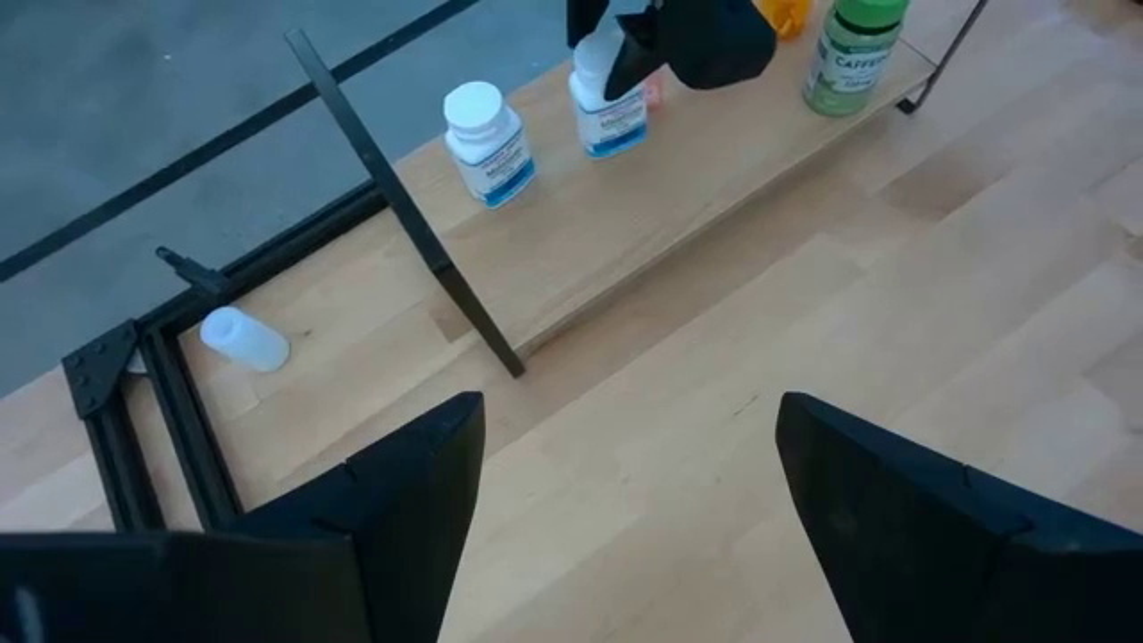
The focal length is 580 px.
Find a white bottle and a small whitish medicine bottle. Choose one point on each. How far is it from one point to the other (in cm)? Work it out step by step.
White bottle: at (233, 331), depth ~ 41.5 cm
Small whitish medicine bottle: at (486, 140), depth ~ 38.1 cm
Difference in the image plane ~ 22.7 cm
Depth difference = 41.5 - 38.1 = 3.4 cm
Distance = sqrt(difference in the image plane**2 + depth difference**2) = sqrt(22.7**2 + 3.4**2) = 23.0 cm
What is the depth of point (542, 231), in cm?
43.0
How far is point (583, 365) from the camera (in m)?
0.438
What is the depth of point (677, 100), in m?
0.462
